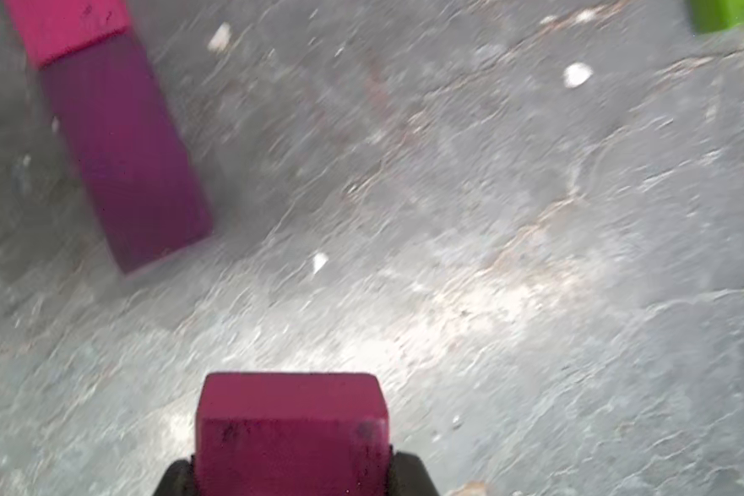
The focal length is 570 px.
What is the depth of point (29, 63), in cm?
17.3
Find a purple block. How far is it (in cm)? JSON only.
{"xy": [100, 88], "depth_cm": 16.2}
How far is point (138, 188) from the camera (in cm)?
16.4
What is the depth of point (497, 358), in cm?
18.6
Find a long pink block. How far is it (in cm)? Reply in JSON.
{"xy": [291, 437], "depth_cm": 8.4}
